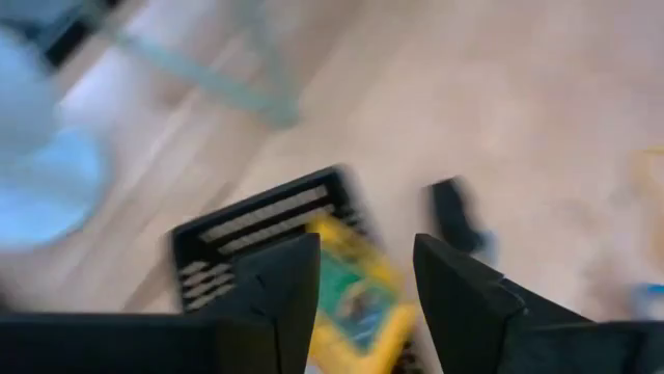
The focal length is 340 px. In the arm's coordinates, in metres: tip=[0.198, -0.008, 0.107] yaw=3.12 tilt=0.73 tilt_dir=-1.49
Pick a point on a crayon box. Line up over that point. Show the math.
Crayon box: at (358, 296)
Where the gripper would land: (367, 275)
Gap right in the picture ≈ -0.005 m
Gap up in the picture ≈ -0.010 m
Picture right, in the arm's axes = (cos(yaw), sin(yaw)) = (cos(3.12), sin(3.12)) = (-1.000, 0.022)
Picture up, in the arm's axes = (-sin(yaw), cos(yaw)) = (-0.022, -1.000)
Move = gap right · picture right + gap up · picture up = -0.005 · (-1.000, 0.022) + (-0.010) · (-0.022, -1.000) = (0.005, 0.010) m
Goal = tip + move = (0.198, -0.008) + (0.005, 0.010) = (0.203, 0.002) m
Distance to move = √(0.005² + 0.010²) = 0.011 m
Lined up before moving (within 0.02 m)? 0.011 < 0.02, so yes
